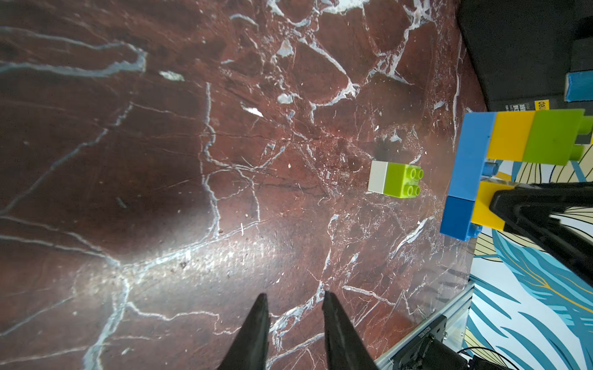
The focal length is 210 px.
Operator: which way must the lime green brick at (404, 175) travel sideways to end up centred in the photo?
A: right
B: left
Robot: B: left
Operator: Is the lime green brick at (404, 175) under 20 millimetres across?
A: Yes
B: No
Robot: B: No
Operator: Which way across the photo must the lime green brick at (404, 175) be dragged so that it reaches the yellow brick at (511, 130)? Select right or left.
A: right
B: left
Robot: A: right
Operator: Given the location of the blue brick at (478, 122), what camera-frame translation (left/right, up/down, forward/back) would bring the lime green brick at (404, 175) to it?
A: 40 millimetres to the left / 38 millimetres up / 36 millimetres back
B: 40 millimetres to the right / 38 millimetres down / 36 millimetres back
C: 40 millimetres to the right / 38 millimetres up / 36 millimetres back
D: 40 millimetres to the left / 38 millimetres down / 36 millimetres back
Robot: C: 40 millimetres to the right / 38 millimetres up / 36 millimetres back
